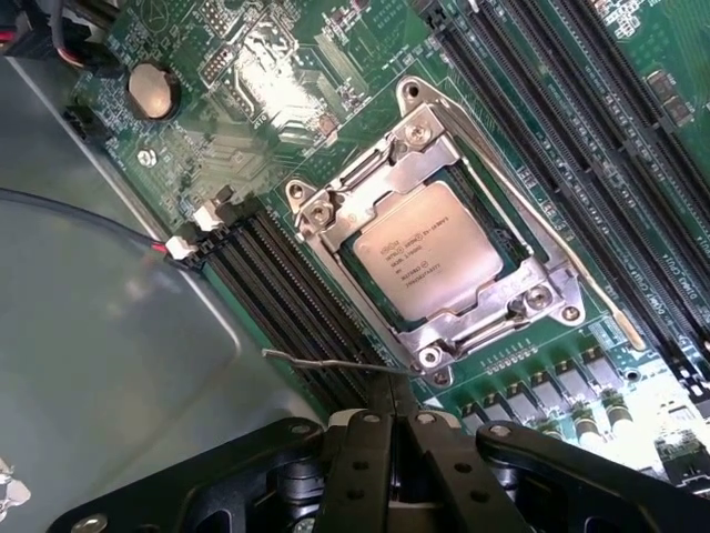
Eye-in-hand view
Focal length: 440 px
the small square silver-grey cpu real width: 4.3 centimetres
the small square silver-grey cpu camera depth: 15.5 centimetres
